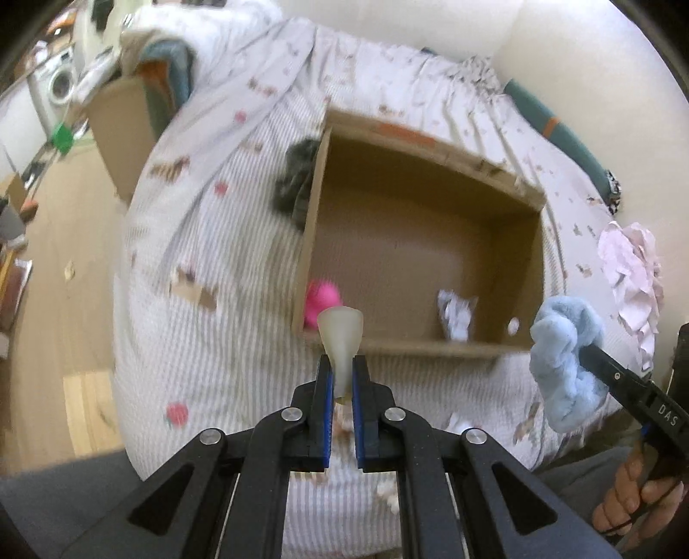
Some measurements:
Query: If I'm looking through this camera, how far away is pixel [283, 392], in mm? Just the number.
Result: 238
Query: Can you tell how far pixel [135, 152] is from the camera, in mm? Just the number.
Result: 490
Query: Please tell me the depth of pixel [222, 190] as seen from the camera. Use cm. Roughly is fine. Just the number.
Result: 33
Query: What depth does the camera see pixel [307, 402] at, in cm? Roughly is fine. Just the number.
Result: 9
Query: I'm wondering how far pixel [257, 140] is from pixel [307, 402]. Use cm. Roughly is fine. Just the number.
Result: 45
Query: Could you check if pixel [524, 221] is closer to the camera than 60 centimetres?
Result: yep
